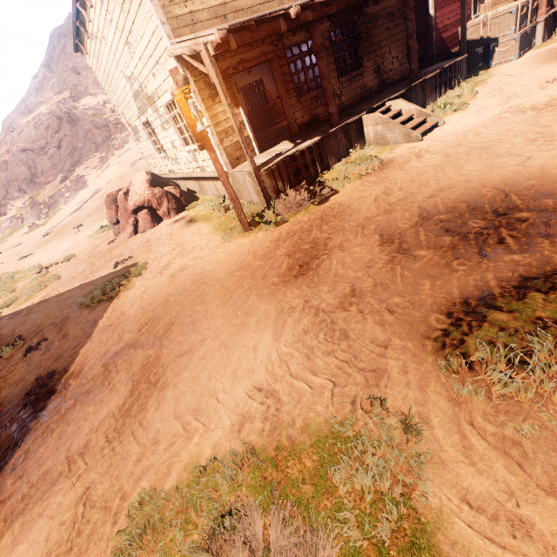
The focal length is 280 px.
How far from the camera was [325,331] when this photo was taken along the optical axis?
132 inches

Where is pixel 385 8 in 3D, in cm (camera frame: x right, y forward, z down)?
(388, 1013, -983)

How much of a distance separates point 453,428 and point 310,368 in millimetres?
1346

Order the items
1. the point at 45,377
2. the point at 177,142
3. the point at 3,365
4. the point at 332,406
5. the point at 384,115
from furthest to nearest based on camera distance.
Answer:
the point at 177,142 > the point at 384,115 > the point at 3,365 > the point at 45,377 > the point at 332,406

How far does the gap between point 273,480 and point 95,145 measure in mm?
38183

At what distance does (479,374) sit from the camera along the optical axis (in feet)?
7.71

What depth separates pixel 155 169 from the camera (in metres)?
15.4

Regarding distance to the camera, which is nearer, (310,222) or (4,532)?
(4,532)

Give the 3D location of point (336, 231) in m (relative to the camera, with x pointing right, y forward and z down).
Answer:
(1.09, 5.24, -0.89)

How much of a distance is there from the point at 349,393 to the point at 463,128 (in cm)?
784

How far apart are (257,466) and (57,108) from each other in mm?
46483

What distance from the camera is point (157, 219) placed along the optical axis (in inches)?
426

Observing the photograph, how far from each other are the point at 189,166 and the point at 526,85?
11212mm

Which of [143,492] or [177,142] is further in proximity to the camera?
[177,142]

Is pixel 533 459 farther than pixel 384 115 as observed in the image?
No

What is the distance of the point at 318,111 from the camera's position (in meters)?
9.74

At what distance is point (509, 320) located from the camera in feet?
8.64

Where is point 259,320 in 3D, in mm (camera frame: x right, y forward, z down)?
(-265, 3949, 599)

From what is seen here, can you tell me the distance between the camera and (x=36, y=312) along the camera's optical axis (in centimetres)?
762

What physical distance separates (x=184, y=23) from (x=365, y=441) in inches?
370

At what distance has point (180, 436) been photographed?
2.88 metres

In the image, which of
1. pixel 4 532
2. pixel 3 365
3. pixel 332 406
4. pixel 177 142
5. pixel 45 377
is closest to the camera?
pixel 332 406

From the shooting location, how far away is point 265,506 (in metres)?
2.11
